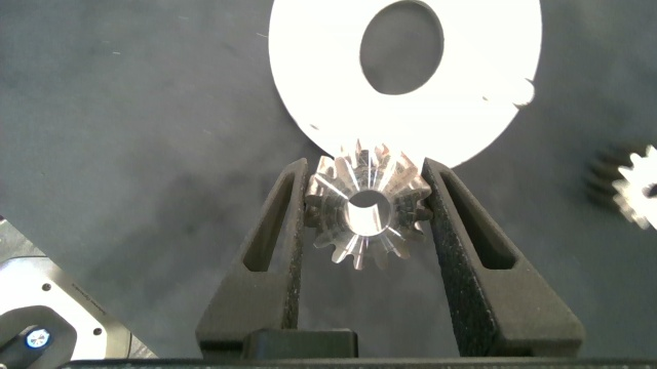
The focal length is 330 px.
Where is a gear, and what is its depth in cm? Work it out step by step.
Pixel: (368, 188)
Edges: (368, 150), (368, 255)
Apparent size = 255 − 150 = 105 px
Physical size ≈ 3.4 cm
Distance from the camera = focal length × physical size ÷ apparent size = 330 × 3.4 ÷ 105 = 10.7 cm
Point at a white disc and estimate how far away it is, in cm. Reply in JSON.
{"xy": [441, 121], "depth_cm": 18.6}
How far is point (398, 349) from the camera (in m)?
0.237
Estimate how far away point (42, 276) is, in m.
0.301
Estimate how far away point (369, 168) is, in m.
0.105
